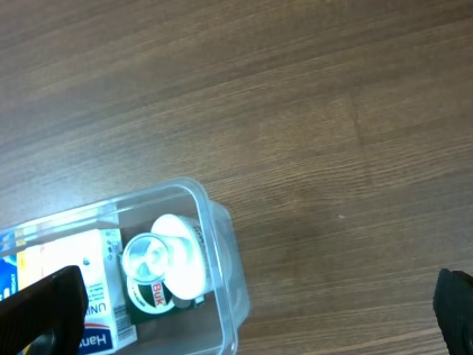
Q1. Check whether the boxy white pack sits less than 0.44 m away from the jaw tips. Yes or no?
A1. yes

